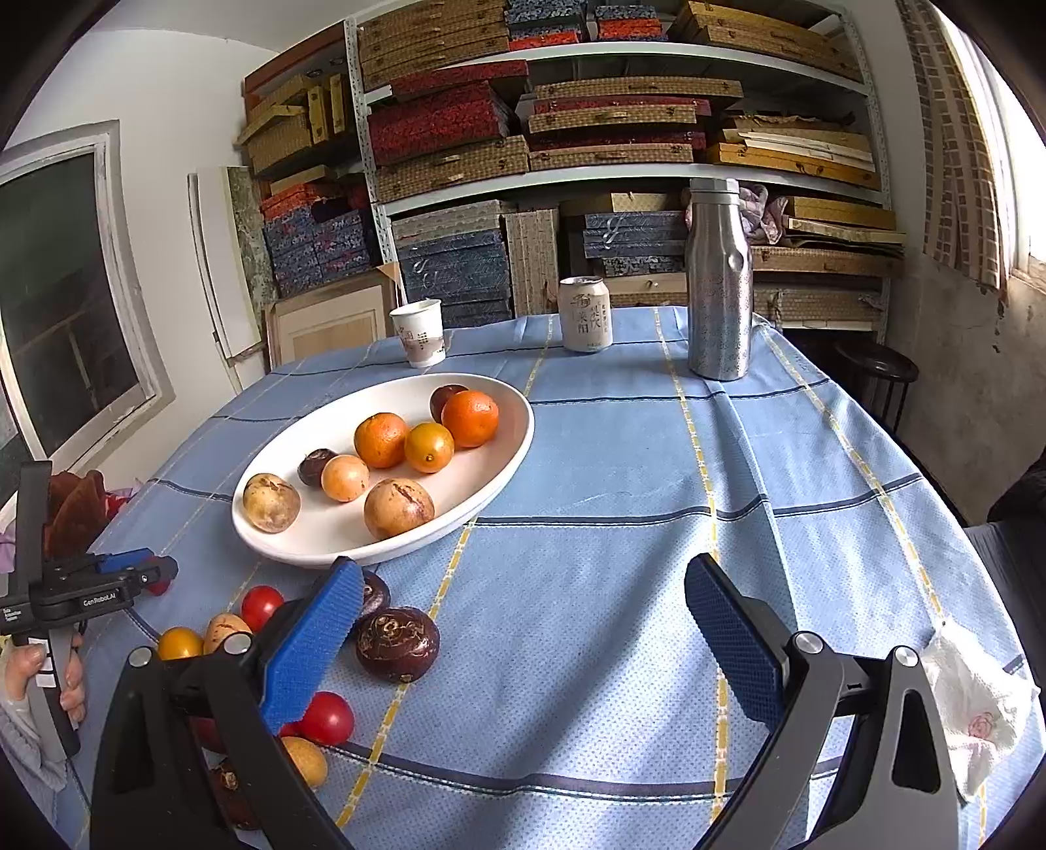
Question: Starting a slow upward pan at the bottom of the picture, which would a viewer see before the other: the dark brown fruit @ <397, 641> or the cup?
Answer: The dark brown fruit

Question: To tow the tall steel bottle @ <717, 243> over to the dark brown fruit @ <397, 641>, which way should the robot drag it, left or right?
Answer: Left

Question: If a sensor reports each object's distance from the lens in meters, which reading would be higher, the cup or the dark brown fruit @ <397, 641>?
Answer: The cup

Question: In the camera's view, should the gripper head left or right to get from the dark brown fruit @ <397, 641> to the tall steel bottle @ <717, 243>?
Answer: Right

